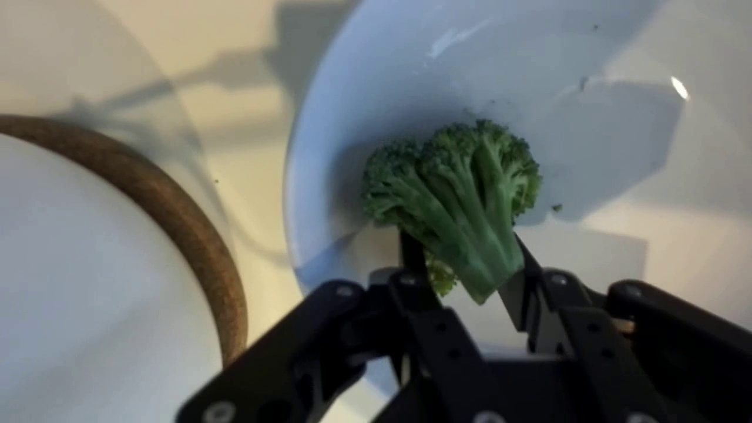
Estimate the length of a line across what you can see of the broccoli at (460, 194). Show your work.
Real size ~ 5.9 cm
Edges: (410, 139), (523, 263)
Apparent size = sqrt((523 - 410)**2 + (263 - 139)**2) = 168 px
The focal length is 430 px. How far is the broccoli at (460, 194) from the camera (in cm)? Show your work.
Distance from the camera = focal length * real size / apparent size = 430 * 5.9 / 168 = 15.1 cm
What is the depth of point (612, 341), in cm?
9.2
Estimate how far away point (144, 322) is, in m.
0.136
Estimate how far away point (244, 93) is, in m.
0.174
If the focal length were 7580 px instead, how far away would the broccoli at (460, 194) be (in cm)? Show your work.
Distance from the camera = focal length * real size / apparent size = 7580 * 5.9 / 168 = 266.2 cm
